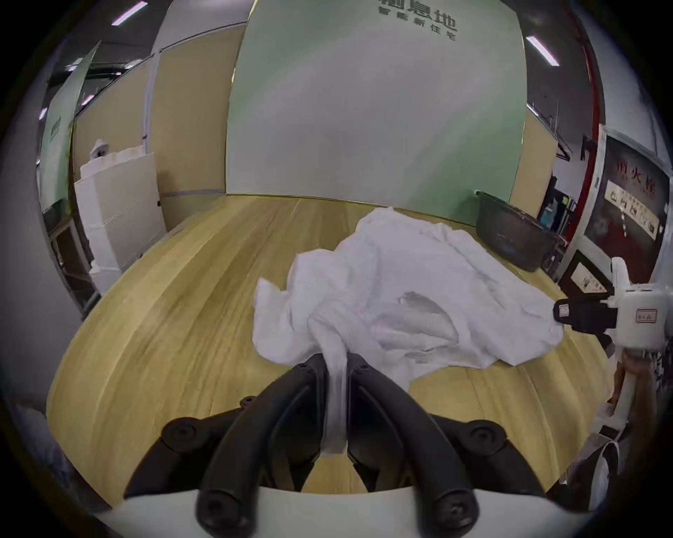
**depth of the point at 265,144
(Unit: cm)**
Approximately 50.8 centimeters

**What's the spatial distance between the point at 314,298 and the point at 401,295? (Unit: cm)**
Approximately 12.1 centimeters

**If I'm looking through this camera, how far away is the point at 319,164? (Unit: cm)**
Approximately 56.2 centimeters

